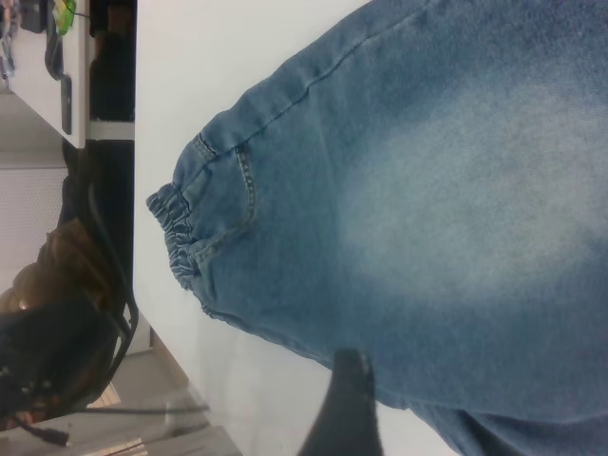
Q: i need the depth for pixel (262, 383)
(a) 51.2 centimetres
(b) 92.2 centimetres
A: a
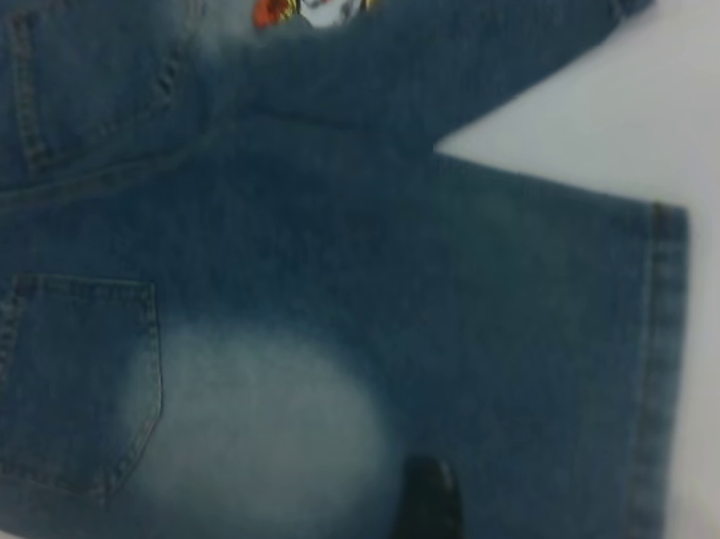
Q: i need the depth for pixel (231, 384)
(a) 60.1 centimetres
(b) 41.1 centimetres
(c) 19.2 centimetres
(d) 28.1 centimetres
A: b
